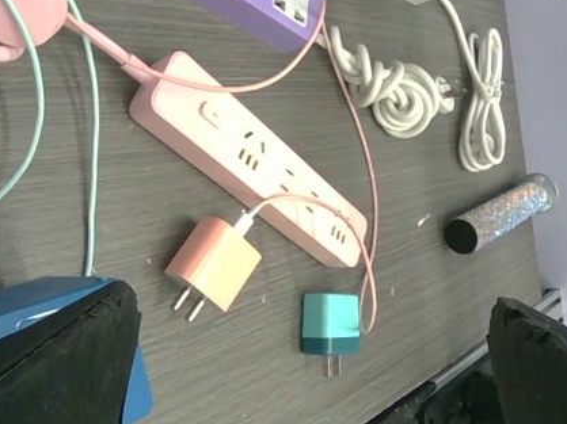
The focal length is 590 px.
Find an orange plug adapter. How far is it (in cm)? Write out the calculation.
Position in the image: (217, 259)
Edge pixels: (183, 243), (243, 283)
Apparent size = sqrt((243 - 183)^2 + (283 - 243)^2) = 72 px
Real size: about 4.3 cm
Depth = focal length * real size / apparent size = 590 * 4.3 / 72 = 35.2 cm
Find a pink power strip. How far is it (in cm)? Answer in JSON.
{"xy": [209, 128], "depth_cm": 34.8}
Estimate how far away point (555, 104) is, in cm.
80.6
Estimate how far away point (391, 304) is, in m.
0.528
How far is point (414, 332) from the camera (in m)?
0.557
